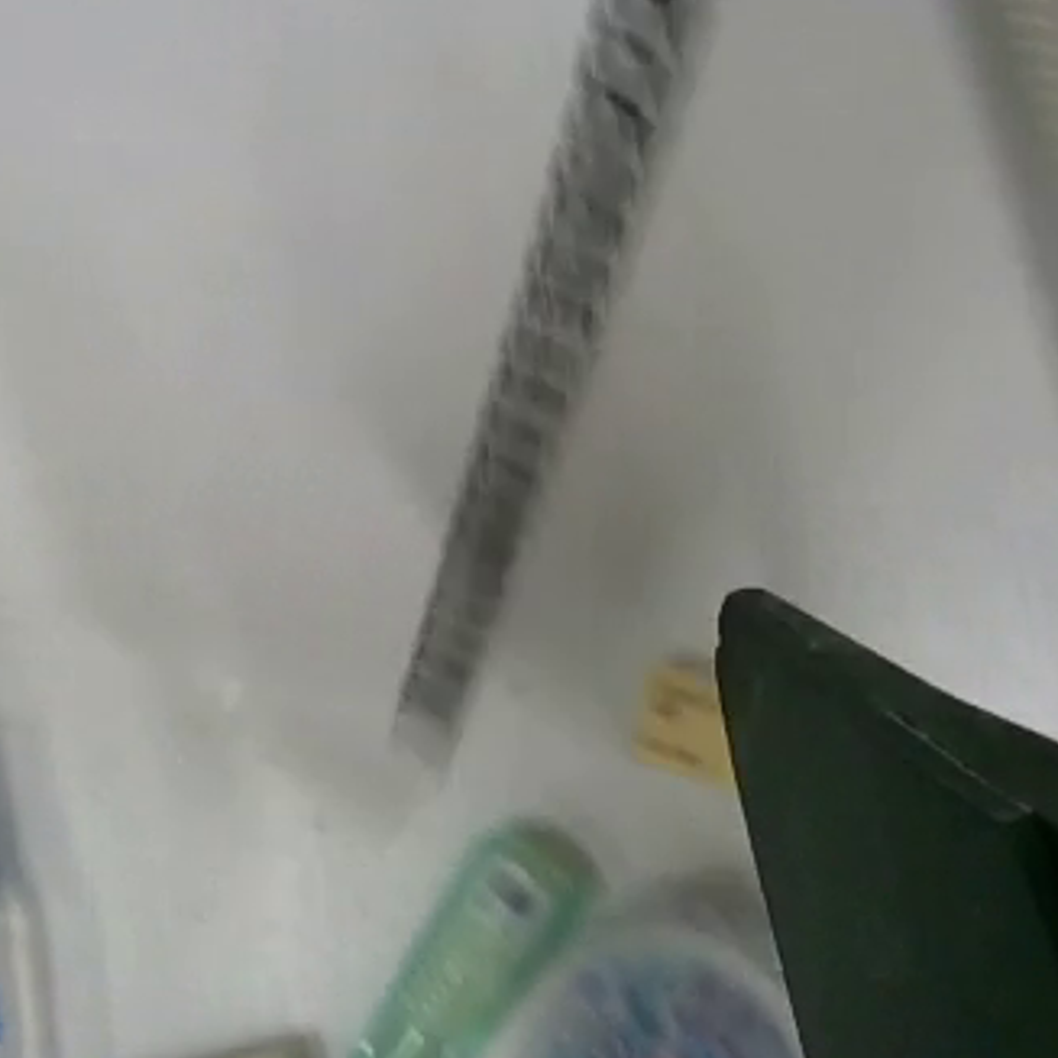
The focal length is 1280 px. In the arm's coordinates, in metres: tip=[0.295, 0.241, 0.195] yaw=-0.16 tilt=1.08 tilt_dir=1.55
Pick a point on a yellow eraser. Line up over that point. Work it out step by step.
Yellow eraser: at (684, 736)
Going straight down, the gripper lands at: (558, 662)
Error right in the picture ≈ 0.030 m
Error up in the picture ≈ -0.017 m
Picture right, in the arm's axes = (cos(yaw), sin(yaw)) = (cos(-0.16), sin(-0.16)) = (0.987, -0.159)
Picture up, in the arm's axes = (-sin(yaw), cos(yaw)) = (0.159, 0.987)
Move = error right × picture right + error up × picture up = 0.030 × (0.987, -0.159) + (-0.017) × (0.159, 0.987) = (0.027, -0.022) m
New position = tip + move = (0.295, 0.241) + (0.027, -0.022) = (0.322, 0.219) m
Length of the move = √(0.027² + (-0.022)²) = 0.035 m
Already lined up (within 0.02 m)? 0.035 ≥ 0.02, so no
